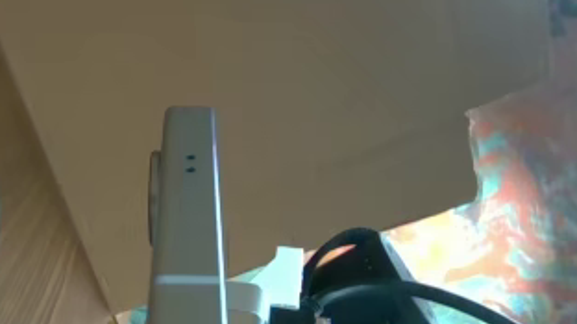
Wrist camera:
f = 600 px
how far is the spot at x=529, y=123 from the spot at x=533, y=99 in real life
I get 0.10m.
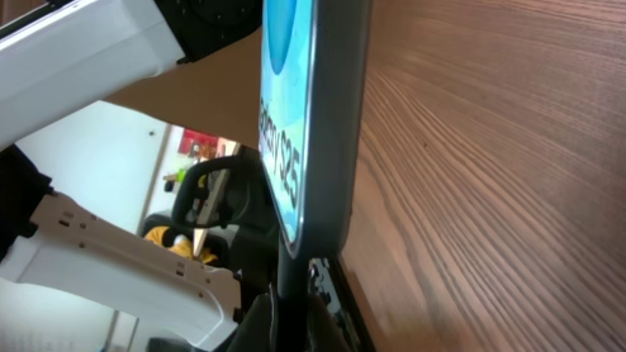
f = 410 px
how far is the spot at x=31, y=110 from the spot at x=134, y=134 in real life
I get 2.40m.
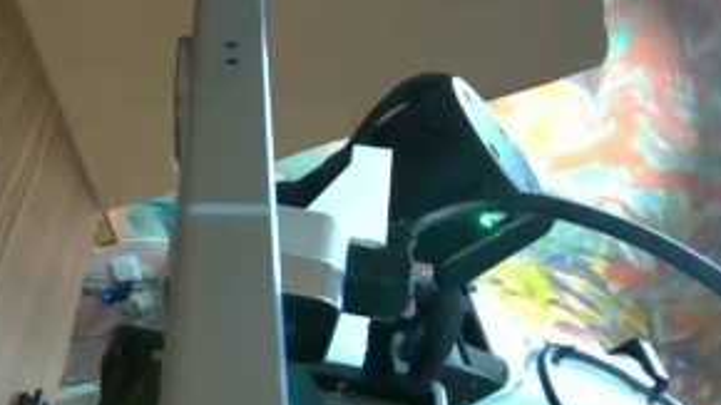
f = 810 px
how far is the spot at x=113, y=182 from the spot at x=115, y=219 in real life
I get 0.07m.
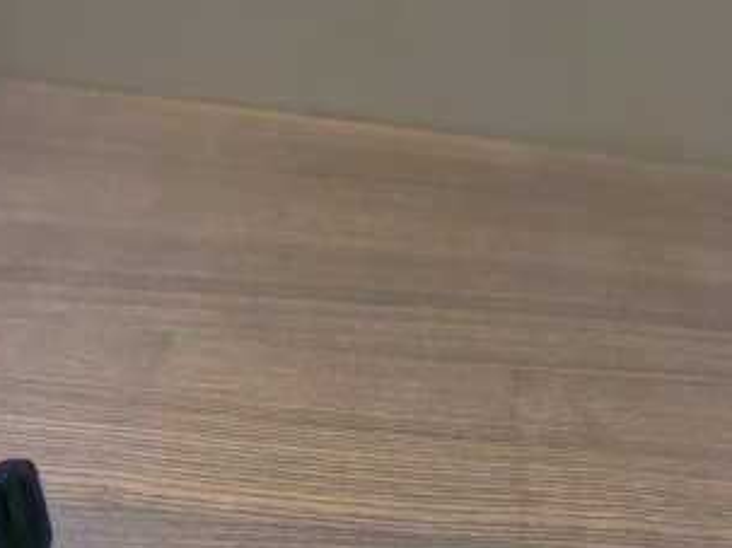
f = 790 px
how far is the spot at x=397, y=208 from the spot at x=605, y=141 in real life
I get 0.22m.
